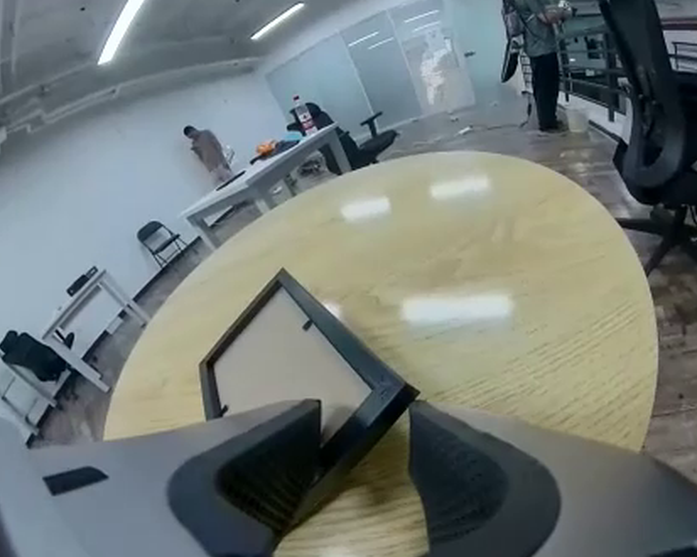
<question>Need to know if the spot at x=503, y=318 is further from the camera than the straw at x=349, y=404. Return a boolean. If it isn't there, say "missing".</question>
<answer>missing</answer>
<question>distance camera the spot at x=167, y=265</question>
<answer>12.2 ft</answer>
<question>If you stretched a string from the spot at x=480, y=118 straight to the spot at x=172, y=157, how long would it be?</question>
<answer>16.7 ft</answer>
